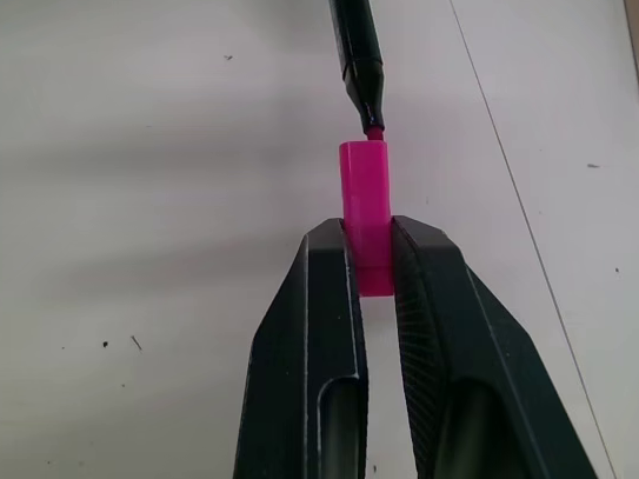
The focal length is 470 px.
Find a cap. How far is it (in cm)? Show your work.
Location: (365, 197)
Endpoints: (363, 140), (371, 296)
Apparent size = sqrt((371 - 363)^2 + (296 - 140)^2) = 156 px
Physical size: about 3.3 cm
Distance = focal length * physical size / apparent size = 470 * 3.3 / 156 = 9.9 cm
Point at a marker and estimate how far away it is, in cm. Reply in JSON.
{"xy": [352, 33], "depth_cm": 13.6}
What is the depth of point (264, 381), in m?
0.060
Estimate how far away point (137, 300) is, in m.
0.167
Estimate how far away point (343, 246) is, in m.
0.081
